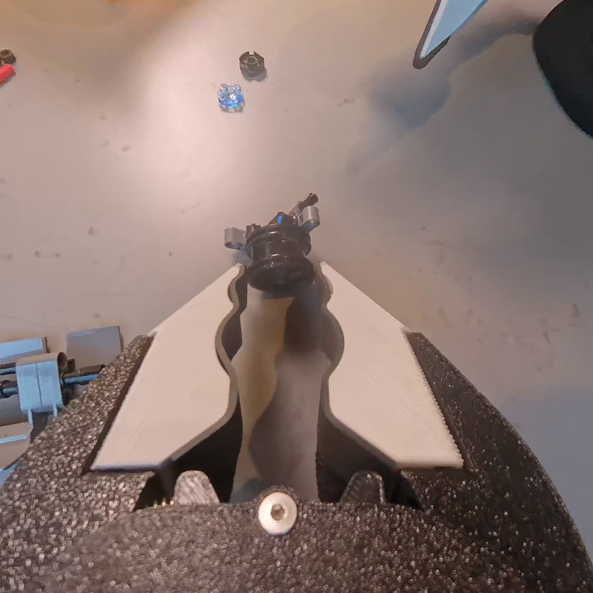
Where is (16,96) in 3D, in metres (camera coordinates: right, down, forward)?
(-0.167, -0.119, 0.195)

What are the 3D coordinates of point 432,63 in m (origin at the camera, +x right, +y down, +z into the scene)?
(0.090, -0.155, 0.227)

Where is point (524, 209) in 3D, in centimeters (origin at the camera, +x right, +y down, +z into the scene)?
(12.8, -4.9, 19.2)

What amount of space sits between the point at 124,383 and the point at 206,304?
0.118 ft

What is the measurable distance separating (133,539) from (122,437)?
23 mm

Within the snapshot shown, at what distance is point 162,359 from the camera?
3.35 inches

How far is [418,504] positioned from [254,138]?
0.640 ft

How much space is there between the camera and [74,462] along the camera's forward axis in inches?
2.40

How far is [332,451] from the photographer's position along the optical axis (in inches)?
2.98

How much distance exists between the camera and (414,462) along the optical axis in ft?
0.209

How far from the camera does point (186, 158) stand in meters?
0.189

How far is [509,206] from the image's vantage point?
19.2cm

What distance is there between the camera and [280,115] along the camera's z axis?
20.4 cm

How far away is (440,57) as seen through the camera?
0.229 m

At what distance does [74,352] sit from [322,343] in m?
0.113

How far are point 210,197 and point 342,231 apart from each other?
0.244 ft

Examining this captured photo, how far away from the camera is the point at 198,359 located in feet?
0.280

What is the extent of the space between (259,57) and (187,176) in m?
0.094
